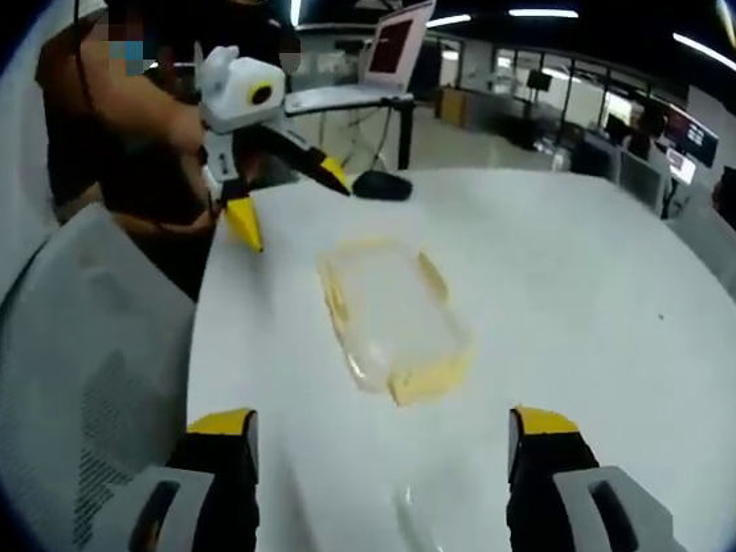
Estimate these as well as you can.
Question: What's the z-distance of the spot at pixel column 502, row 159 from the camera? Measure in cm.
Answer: 306.6 centimetres.

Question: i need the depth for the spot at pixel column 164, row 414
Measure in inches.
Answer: 6.8 inches.

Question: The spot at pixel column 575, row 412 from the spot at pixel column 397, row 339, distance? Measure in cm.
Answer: 18.3 centimetres.

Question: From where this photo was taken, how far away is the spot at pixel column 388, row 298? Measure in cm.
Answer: 28.5 centimetres.

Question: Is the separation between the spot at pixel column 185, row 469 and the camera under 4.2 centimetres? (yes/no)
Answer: No.

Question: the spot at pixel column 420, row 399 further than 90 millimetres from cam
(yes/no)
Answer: Yes.

